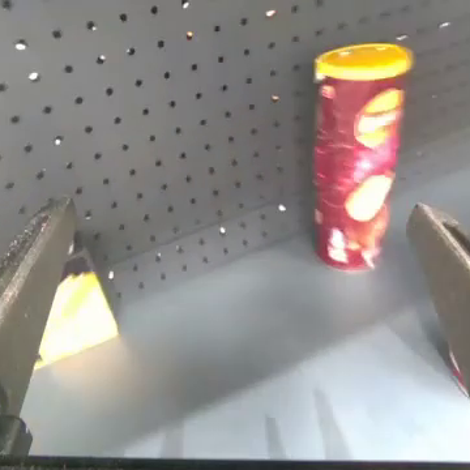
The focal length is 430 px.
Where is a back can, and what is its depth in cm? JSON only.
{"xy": [357, 156], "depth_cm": 36.8}
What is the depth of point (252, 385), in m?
0.352
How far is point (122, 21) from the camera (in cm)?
31.6
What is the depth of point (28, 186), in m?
0.351
